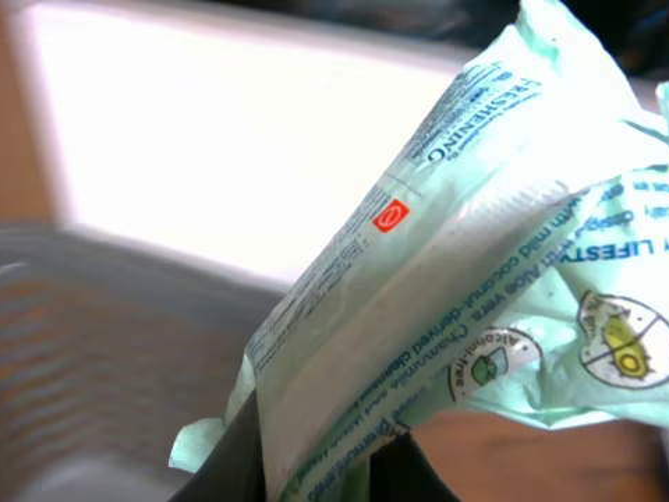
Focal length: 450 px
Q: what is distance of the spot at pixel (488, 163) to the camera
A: The depth is 0.070 metres.
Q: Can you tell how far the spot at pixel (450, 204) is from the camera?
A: Maybe 0.070 metres.
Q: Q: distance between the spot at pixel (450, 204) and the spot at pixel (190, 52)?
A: About 0.463 metres, straight-line.
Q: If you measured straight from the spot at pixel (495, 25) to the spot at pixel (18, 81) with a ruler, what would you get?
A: Just about 0.525 metres.
